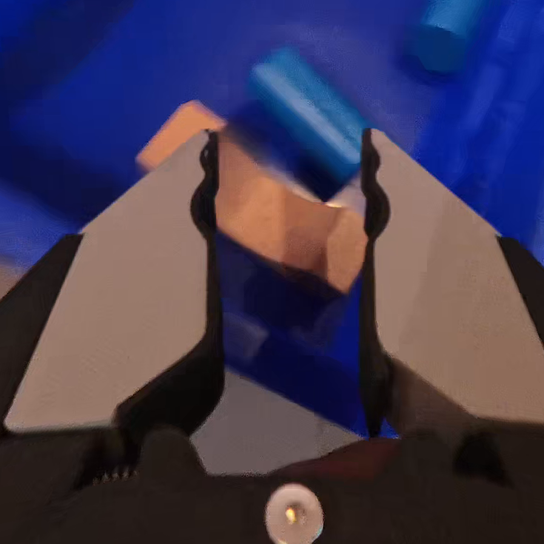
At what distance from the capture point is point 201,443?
19.5cm

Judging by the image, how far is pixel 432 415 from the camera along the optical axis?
7.0 cm

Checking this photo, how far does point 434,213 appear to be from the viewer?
97 mm

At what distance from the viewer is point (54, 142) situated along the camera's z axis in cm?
20.2

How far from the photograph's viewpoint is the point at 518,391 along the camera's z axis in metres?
0.07

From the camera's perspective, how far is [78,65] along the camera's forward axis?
208 mm

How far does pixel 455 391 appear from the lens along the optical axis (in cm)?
6.9

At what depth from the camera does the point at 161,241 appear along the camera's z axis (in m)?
0.09
